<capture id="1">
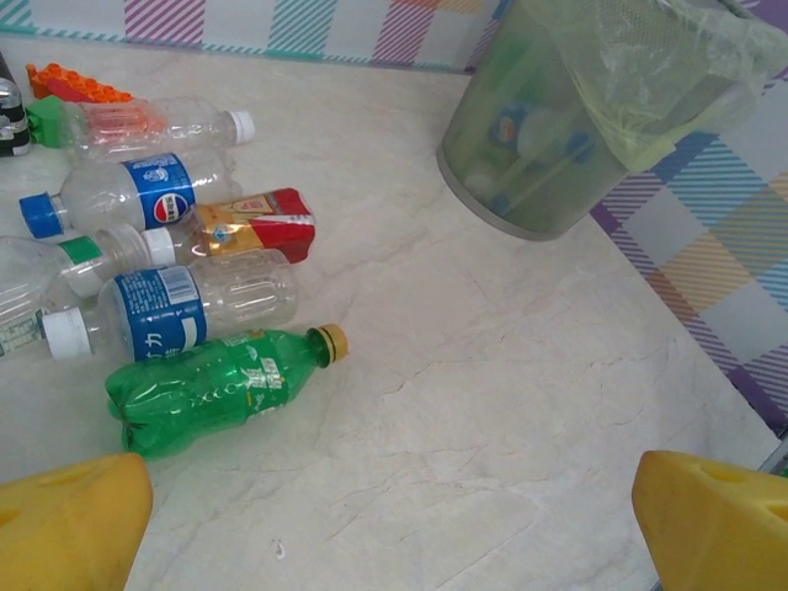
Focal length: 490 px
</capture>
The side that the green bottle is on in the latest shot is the left.
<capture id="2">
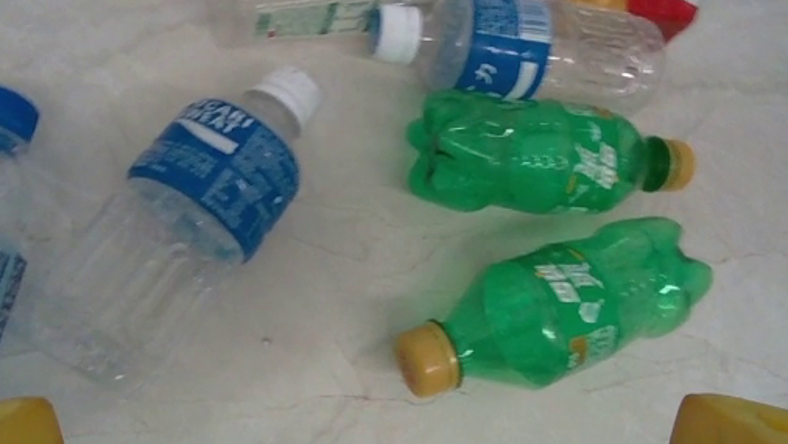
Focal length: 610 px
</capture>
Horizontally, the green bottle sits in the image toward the right.
